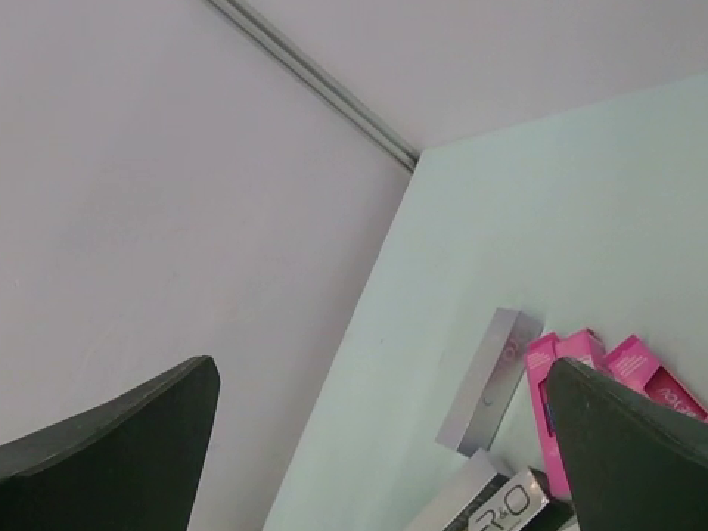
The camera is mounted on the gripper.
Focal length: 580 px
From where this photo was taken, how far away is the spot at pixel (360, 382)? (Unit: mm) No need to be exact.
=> 860
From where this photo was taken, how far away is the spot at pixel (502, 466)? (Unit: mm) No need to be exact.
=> 565
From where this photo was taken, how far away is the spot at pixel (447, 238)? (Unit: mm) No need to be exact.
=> 876
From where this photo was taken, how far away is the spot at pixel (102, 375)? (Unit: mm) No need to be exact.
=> 791
